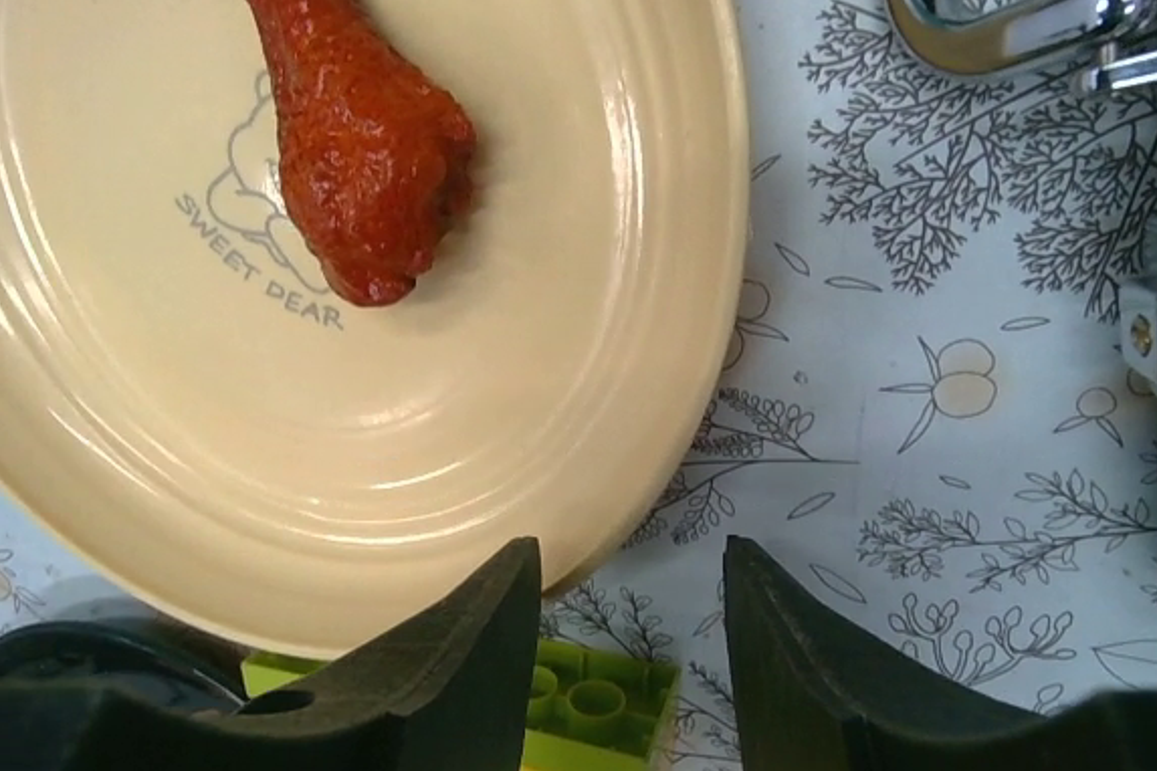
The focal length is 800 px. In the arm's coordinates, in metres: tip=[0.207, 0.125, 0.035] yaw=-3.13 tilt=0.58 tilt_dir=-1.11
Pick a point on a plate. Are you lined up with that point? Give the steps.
Plate: at (289, 467)
Going straight down, the gripper lands at: (664, 507)
Error right in the image: about -0.090 m
Error up in the image: about 0.002 m
Image right, in the arm's axes = (cos(yaw), sin(yaw)) = (cos(-3.13), sin(-3.13)) = (-1.000, -0.012)
Image up, in the arm's axes = (-sin(yaw), cos(yaw)) = (0.012, -1.000)
Move = error right * image right + error up * image up = -0.090 * (-1.000, -0.012) + 0.002 * (0.012, -1.000) = (0.090, -0.001) m
Goal = tip + move = (0.207, 0.125) + (0.090, -0.001) = (0.297, 0.124) m
Distance to move = sqrt(0.090^2 + (-0.001)^2) = 0.090 m
Lined up (within 0.02 m)? 0.090 >= 0.02, so no
